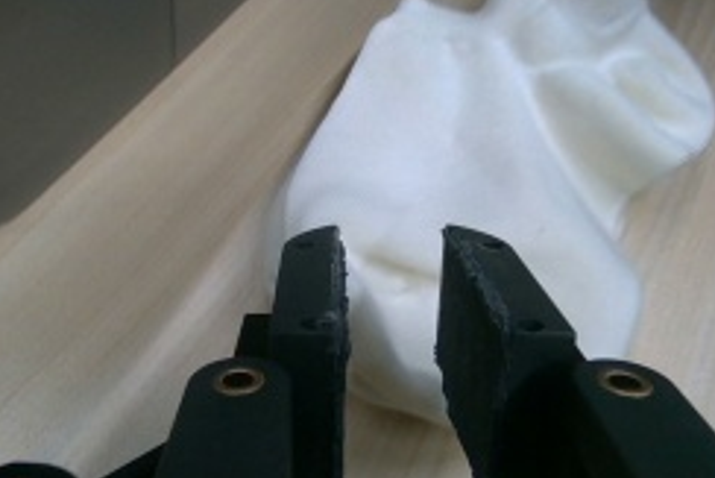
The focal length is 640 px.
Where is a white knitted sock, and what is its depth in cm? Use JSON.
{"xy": [517, 112], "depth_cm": 16.3}
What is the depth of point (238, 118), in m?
0.177
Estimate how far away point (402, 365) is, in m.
0.110
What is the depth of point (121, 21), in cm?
14.6
